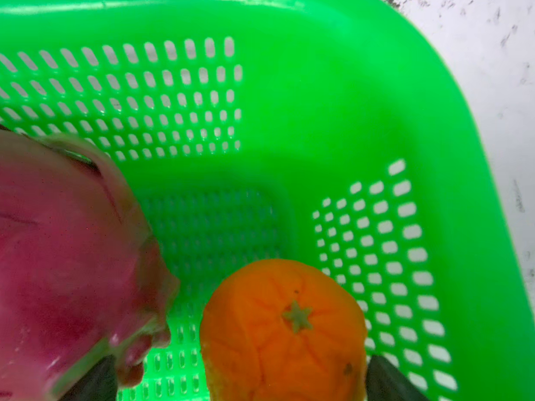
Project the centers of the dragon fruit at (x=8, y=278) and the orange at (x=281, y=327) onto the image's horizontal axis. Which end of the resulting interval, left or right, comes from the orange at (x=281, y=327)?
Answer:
Right.
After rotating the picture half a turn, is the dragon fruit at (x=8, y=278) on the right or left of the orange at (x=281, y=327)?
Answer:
Right.
